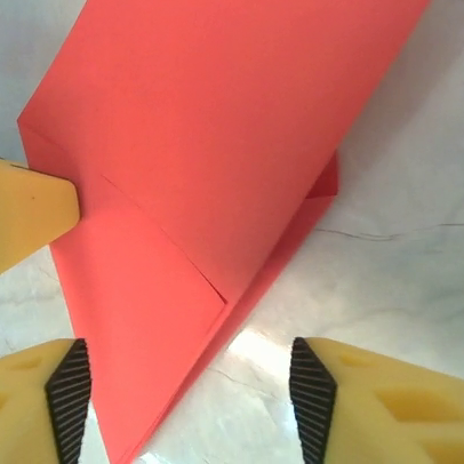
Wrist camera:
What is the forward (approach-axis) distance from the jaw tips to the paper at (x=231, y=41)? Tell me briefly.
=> Around 2.5 inches forward.
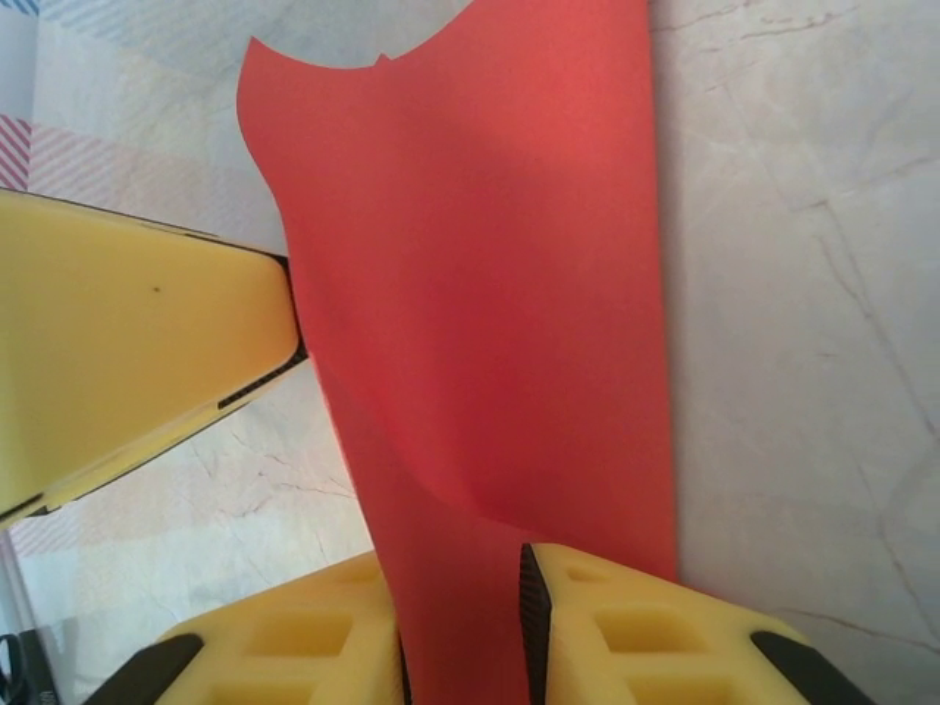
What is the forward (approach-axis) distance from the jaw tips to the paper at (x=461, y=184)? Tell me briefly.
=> Around 1.6 inches forward.
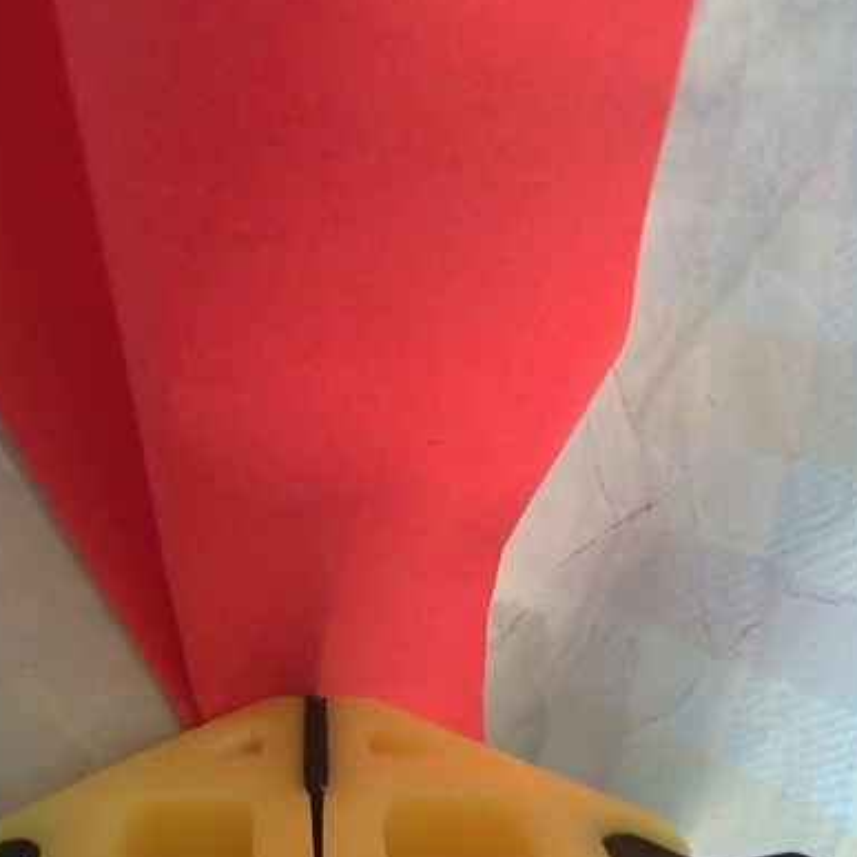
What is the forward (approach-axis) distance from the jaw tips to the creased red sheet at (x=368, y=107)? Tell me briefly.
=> Around 0.7 inches forward.
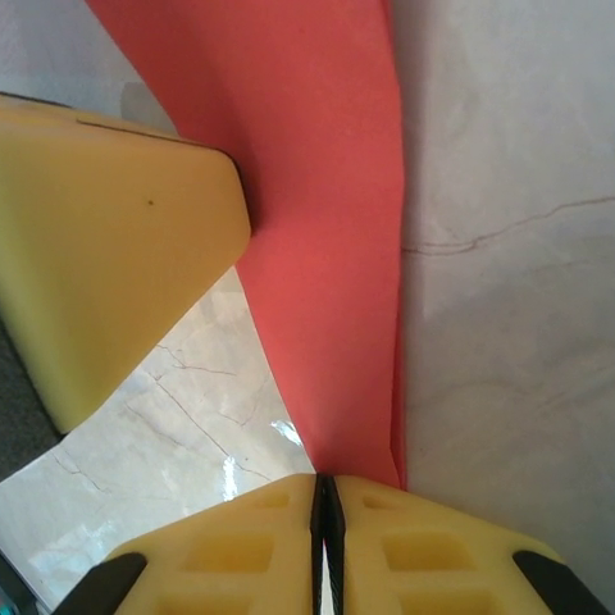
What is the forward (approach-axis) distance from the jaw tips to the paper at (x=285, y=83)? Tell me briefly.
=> Around 0.2 inches forward.
